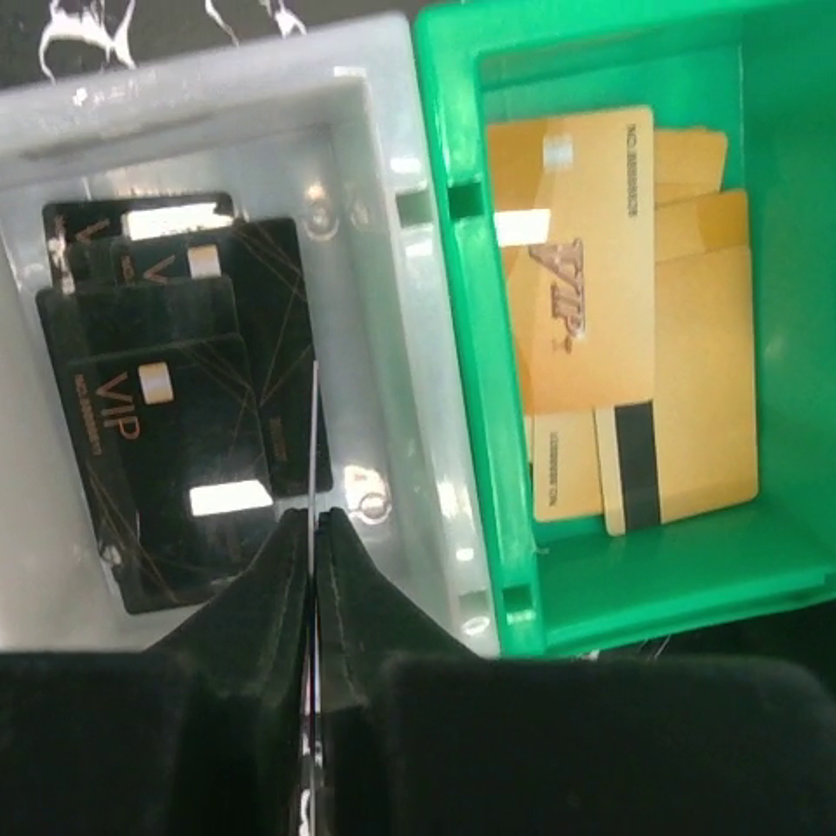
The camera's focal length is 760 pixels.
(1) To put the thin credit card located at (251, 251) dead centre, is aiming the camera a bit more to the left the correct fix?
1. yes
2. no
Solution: 1
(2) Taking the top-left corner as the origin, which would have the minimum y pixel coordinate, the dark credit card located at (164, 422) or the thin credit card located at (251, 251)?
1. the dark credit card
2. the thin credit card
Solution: 2
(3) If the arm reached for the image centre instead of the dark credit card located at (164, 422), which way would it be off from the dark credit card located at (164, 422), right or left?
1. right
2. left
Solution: 1
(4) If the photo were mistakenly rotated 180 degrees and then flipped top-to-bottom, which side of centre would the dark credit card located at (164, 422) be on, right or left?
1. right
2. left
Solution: 1
